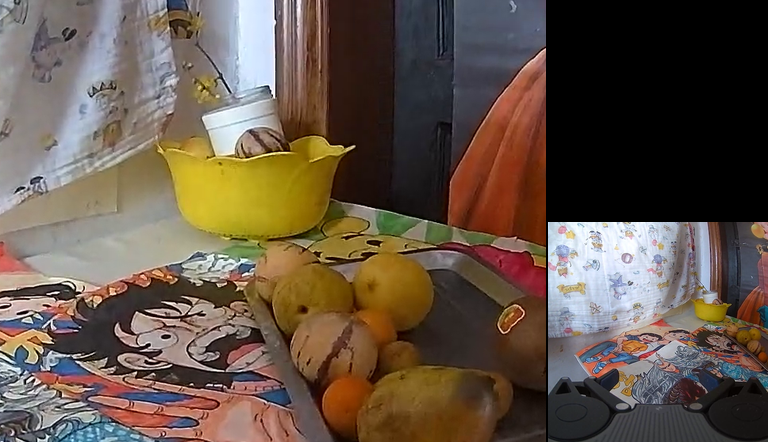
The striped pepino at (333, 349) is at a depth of 0.31 m.
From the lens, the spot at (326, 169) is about 0.63 m away.
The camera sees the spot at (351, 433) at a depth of 0.27 m.
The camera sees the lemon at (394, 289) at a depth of 0.38 m.
